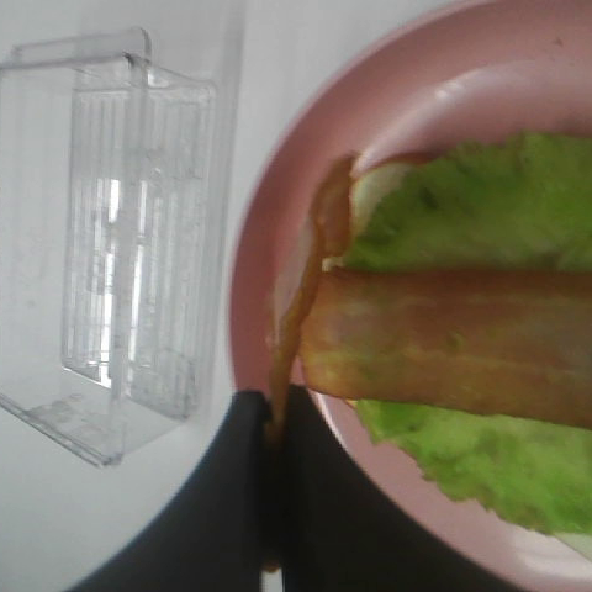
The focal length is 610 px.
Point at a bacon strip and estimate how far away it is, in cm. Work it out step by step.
Location: (548, 345)
Edge pixels: (475, 412), (481, 271)
Size in pixels = √((481 − 475)² + (412 − 271)²) = 141 px
Actual size ≈ 4.2 cm
Depth = focal length × actual size / size in pixels = 610 × 4.2 / 141 = 18.2 cm
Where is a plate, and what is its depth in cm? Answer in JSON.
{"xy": [479, 70], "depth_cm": 20.1}
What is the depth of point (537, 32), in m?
0.184
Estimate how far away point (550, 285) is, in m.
0.168
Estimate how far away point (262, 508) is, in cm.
9.1
